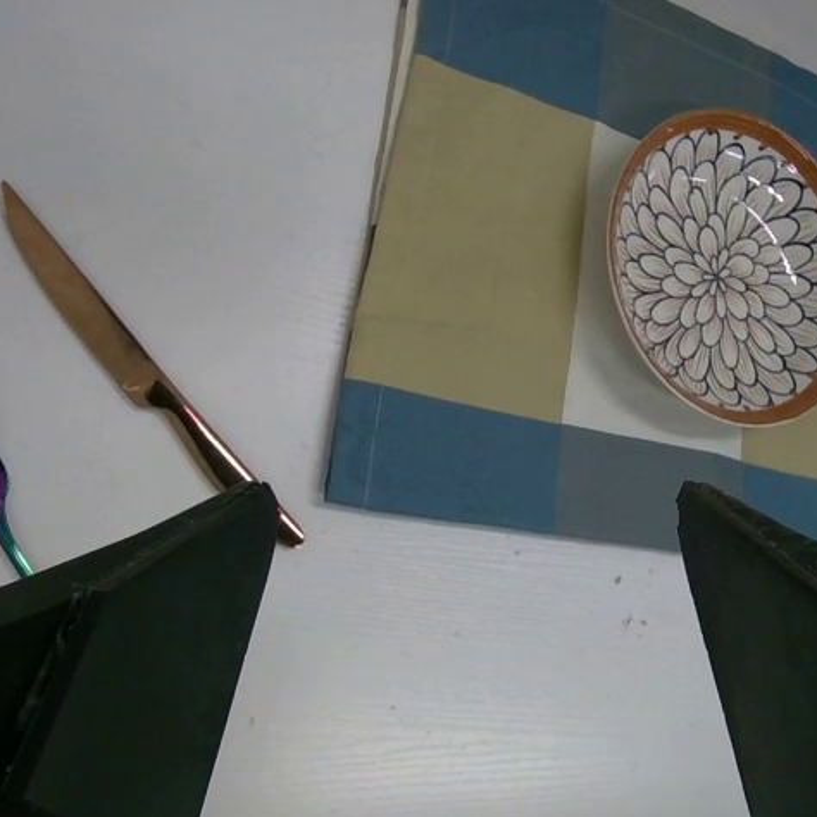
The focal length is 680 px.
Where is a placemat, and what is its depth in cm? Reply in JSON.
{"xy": [502, 404], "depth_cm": 38.9}
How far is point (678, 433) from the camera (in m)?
0.434
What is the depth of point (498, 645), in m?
0.383
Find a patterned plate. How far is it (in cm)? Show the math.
Position in the image: (731, 242)
Edges: (708, 111), (760, 424)
Size in the image = √((760 - 708)² + (424 - 111)²) = 317 px
Actual size ≈ 20.2 cm
Distance from the camera = focal length × actual size / size in the image = 680 × 20.2 / 317 = 43.3 cm
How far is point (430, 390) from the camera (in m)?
0.373
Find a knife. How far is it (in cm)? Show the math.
Position in the image: (66, 285)
Edges: (97, 358), (130, 330)
Size in the image = √((130 - 97)² + (358 - 330)²) = 43 px
Actual size ≈ 2.0 cm
Distance from the camera = focal length × actual size / size in the image = 680 × 2.0 / 43 = 31.6 cm
